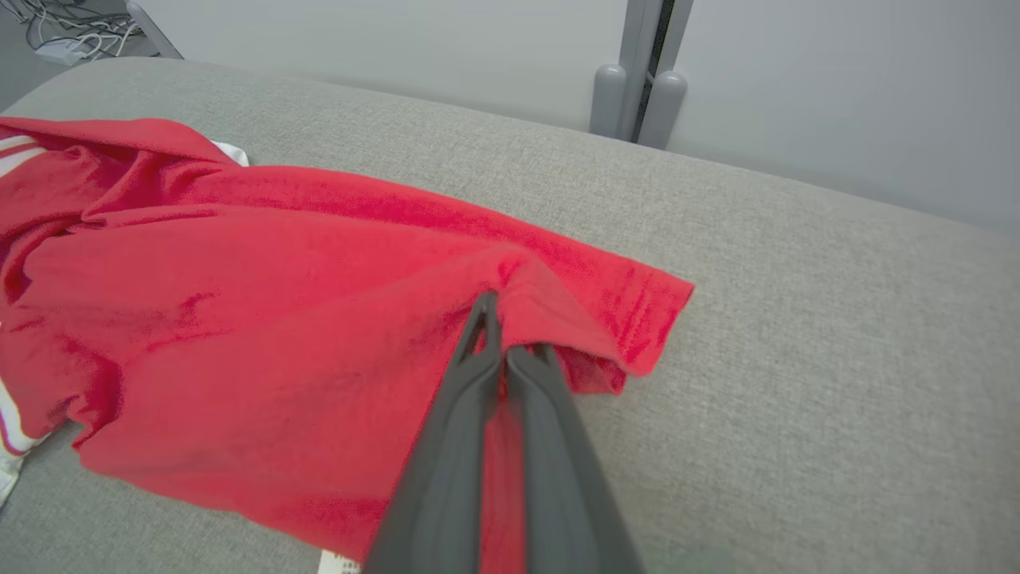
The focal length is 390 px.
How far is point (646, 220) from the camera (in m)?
0.214
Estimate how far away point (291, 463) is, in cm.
14.1
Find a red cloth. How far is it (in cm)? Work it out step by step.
Position in the image: (235, 305)
Opposite edges: (242, 514), (355, 175)
Size in pixels = sqrt((355 - 242)**2 + (514 - 175)**2) = 357 px
Real size ~ 15.7 cm
Depth = focal length * real size / size in pixels = 390 * 15.7 / 357 = 17.2 cm
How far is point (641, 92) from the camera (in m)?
0.481
